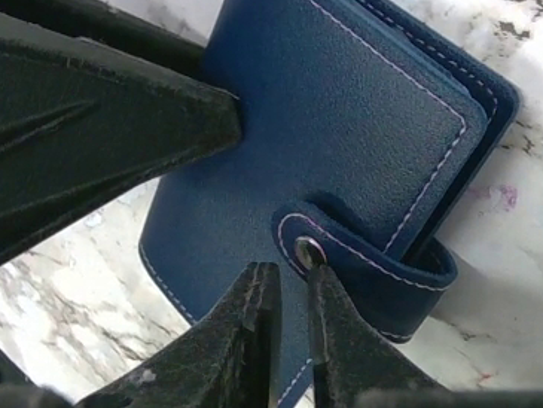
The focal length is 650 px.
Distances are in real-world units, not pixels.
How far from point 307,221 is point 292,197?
0.010 m

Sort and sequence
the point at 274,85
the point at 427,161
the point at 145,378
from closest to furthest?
the point at 145,378
the point at 427,161
the point at 274,85

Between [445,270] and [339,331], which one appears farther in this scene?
[445,270]

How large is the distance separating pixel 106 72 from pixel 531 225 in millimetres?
98

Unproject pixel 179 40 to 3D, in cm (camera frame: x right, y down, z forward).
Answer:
(-2.4, -4.3, 17.2)

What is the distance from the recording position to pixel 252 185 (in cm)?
16.4

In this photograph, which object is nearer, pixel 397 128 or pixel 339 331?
pixel 339 331

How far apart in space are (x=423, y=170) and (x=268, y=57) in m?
0.047

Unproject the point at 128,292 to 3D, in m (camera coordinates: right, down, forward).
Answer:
(-0.053, 0.033, 0.247)

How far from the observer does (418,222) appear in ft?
0.436

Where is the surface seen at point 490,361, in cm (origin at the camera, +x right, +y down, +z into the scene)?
(5.3, 3.8, 15.3)

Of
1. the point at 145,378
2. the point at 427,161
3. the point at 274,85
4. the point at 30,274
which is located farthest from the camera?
the point at 30,274

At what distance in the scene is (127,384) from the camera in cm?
8.4

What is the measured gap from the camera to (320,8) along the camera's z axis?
14.0 centimetres

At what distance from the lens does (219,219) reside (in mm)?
175

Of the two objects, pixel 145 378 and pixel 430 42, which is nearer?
pixel 145 378

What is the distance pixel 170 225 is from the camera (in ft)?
0.624

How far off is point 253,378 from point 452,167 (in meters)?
0.057

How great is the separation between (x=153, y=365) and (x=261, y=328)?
28 mm

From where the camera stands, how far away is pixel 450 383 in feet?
0.532

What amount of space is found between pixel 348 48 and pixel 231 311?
0.062m

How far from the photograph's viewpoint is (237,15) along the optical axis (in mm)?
156

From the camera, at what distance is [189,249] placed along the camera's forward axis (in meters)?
0.187
